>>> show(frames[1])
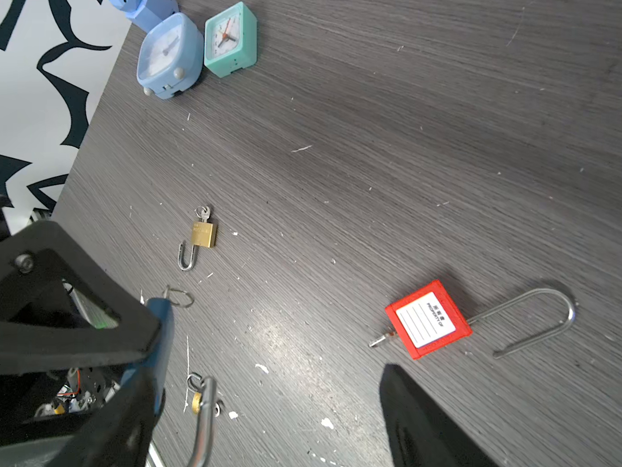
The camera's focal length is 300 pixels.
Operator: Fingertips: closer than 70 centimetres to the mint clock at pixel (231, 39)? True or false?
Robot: true
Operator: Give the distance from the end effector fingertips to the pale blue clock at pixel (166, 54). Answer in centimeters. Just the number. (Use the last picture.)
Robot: 39.8
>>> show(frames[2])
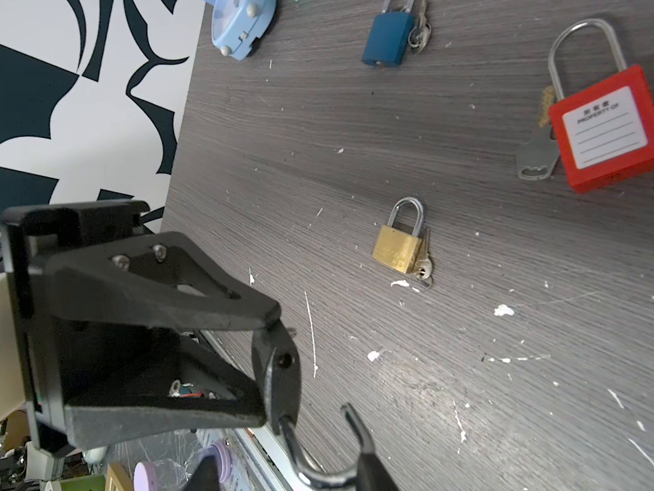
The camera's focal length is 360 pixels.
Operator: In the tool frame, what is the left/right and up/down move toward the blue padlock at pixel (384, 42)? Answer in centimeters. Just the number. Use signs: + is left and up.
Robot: -8.0, 10.7
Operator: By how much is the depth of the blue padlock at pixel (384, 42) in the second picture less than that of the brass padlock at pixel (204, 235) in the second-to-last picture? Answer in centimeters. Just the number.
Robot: 6.1
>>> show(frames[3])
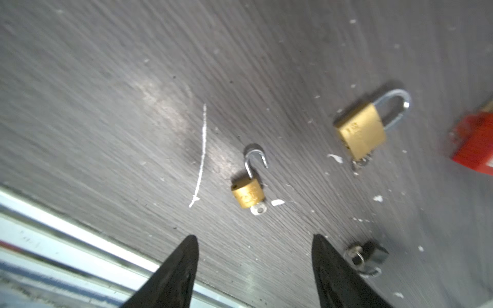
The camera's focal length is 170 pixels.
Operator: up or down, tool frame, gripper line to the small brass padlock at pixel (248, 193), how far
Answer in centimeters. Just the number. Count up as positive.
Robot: 0.1
